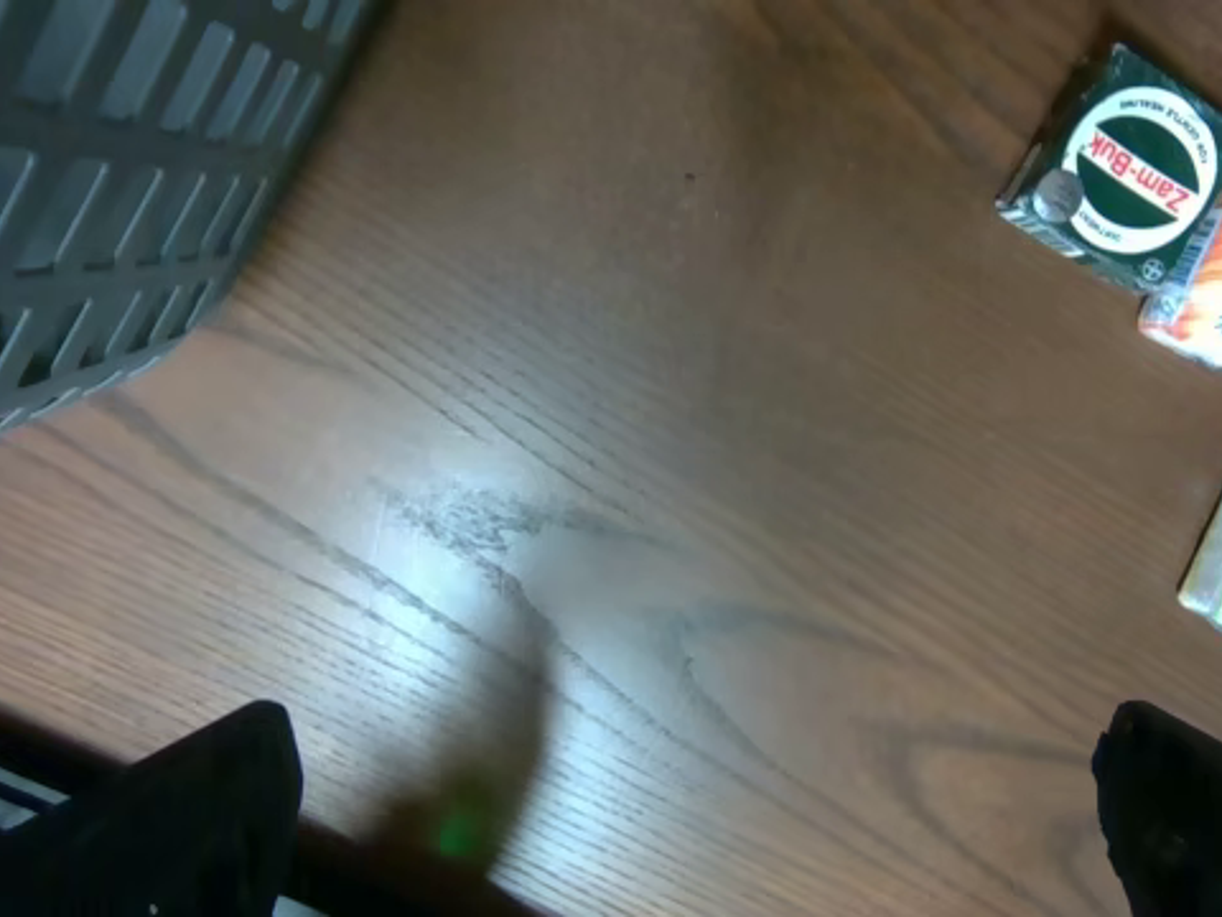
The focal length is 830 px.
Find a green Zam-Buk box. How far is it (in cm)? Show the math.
Position in the image: (1134, 156)
Edges: (1049, 122), (1210, 226)
Size in the image = sqrt((1210 - 1049)**2 + (226 - 122)**2) = 192 px
Physical size ~ 6.9 cm
Depth = focal length * physical size / size in the image = 830 * 6.9 / 192 = 29.8 cm
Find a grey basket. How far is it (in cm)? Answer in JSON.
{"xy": [92, 126], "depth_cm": 16.7}
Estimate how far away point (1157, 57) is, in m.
0.30
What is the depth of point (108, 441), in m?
0.32
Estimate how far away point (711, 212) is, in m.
0.31
